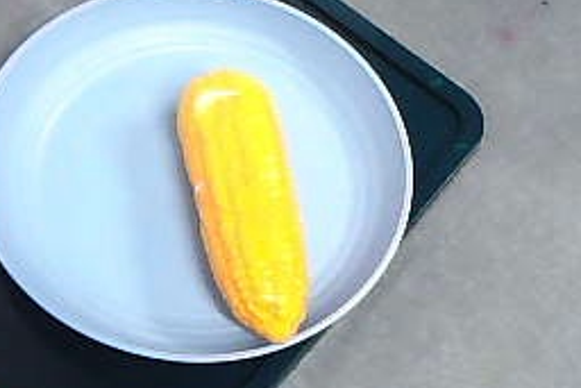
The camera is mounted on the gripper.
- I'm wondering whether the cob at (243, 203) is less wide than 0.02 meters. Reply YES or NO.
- NO.
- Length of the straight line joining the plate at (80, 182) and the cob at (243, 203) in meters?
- Straight line: 0.090 meters.
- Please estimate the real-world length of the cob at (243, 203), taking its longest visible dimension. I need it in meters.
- 0.138 meters.
